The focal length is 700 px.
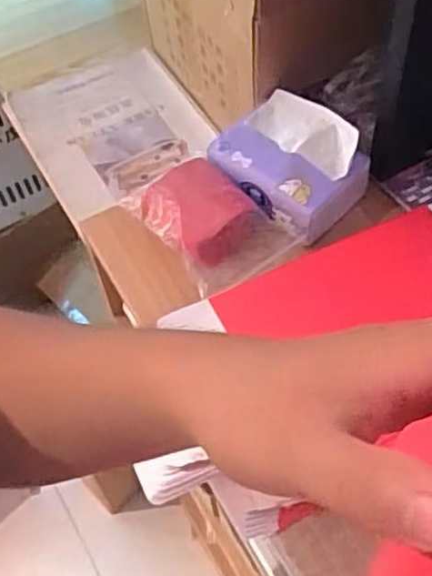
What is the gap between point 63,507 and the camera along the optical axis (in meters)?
1.36

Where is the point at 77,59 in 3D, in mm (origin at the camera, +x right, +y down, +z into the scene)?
(-181, -303, 931)

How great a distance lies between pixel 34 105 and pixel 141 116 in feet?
0.41

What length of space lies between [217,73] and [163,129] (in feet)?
0.43

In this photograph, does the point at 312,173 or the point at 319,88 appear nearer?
the point at 312,173

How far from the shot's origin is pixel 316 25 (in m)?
0.67

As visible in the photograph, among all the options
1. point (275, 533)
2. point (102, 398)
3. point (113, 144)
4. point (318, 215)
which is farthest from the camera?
point (113, 144)

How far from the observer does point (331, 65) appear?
71.1 cm

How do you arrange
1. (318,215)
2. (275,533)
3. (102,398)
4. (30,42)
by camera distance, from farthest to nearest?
(30,42) > (318,215) > (275,533) > (102,398)

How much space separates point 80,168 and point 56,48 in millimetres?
225

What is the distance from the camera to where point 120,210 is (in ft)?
2.29

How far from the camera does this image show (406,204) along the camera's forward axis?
70.3 centimetres

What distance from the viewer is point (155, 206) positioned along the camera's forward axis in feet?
2.21

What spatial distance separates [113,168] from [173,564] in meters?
0.79

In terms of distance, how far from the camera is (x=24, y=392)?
11.74 inches

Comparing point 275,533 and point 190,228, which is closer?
point 275,533

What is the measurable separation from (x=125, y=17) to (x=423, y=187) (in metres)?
0.51

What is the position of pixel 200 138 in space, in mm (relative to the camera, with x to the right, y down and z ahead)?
(-18, -184, 852)

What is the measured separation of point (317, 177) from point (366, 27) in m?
0.17

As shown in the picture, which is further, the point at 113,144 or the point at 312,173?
the point at 113,144

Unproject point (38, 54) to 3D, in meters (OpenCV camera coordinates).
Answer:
(-0.235, -0.315, 0.948)

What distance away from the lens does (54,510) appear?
1.37 m

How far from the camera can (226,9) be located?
26.08 inches
